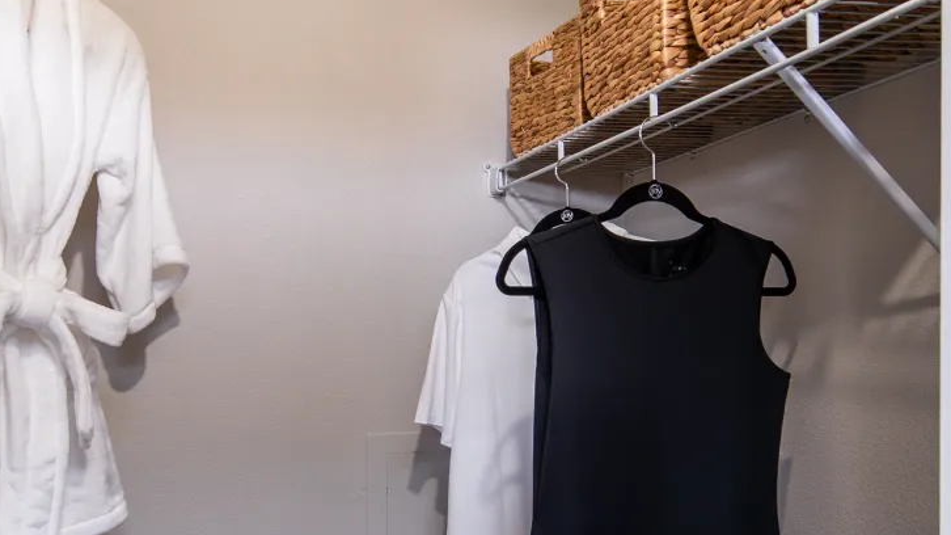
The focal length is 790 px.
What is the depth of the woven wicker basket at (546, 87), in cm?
151.7
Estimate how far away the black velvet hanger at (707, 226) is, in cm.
123.0
